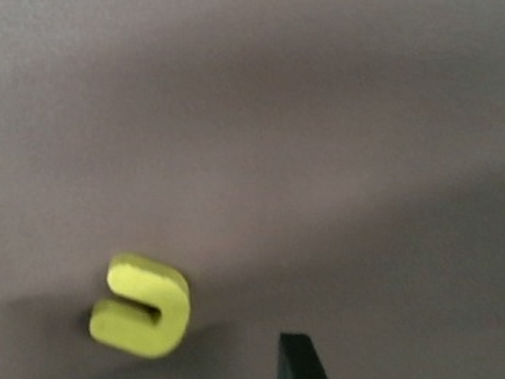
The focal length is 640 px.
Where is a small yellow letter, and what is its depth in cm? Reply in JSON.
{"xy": [148, 327], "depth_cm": 16.8}
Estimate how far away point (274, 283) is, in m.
0.174
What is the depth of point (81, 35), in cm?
16.2
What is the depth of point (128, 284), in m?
0.166
